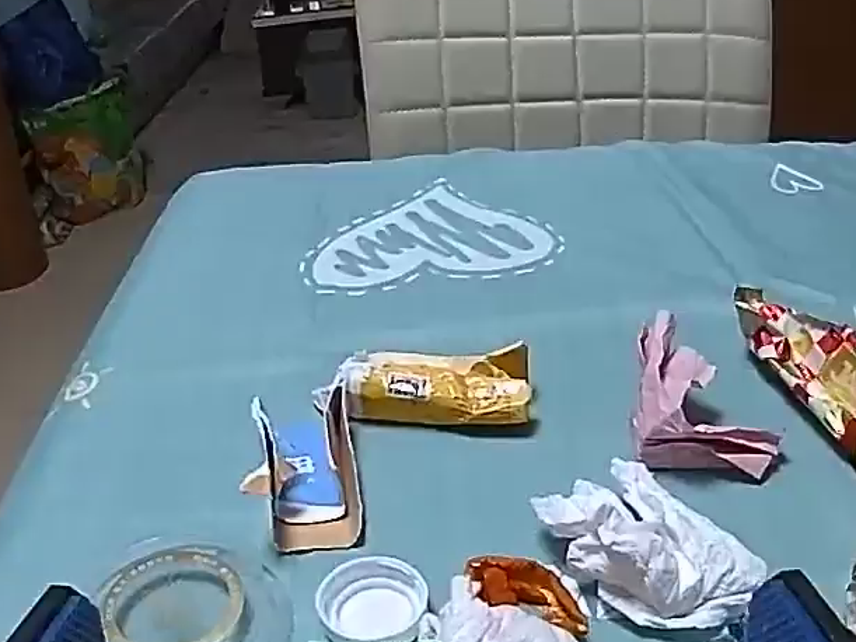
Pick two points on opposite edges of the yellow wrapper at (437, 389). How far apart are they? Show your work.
Real span ≈ 8.5 cm
Edges: (349, 395), (530, 383)
Span in the image = √((530 - 349)² + (395 - 383)²) = 181 px
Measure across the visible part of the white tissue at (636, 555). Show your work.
Real span ≈ 5.0 cm
Edges: (599, 603), (680, 500)
Span in the image = √((680 - 599)² + (603 - 500)²) = 131 px
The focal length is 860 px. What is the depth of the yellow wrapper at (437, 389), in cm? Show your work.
Distance from the camera = focal length · real span / span in the image = 860 · 8.5 / 181 = 40.4 cm
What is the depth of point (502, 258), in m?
0.545
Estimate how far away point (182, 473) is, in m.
0.389
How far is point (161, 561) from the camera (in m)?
0.341
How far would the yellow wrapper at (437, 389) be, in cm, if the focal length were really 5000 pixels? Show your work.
Distance from the camera = focal length · real span / span in the image = 5000 · 8.5 / 181 = 234.8 cm
